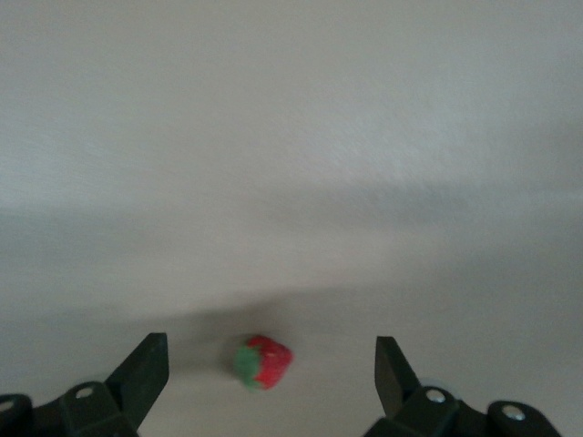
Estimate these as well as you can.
**Measure the straight-line distance from the spot at (318,329) to the spot at (466,66). Report lengths in millimetres. Just the number.**
206

**Is the spot at (318,329) less than 300 millimeters away from where the picture was taken? Answer yes or no.**
yes

**Compute the norm of the vector from the spot at (245,265) to the spot at (543,109). Report lengths in millimetres. Just the number.**
239

**Can you estimate how far the spot at (535,398) is from the spot at (442,420), in millimetres? Just the number.**
246

**Depth estimate for the spot at (245,265), please. Report lengths in millimetres. Just the number.**
224

**If I'm looking through this camera, how far away is the spot at (442,420), in millimetres? Just the number.**
94

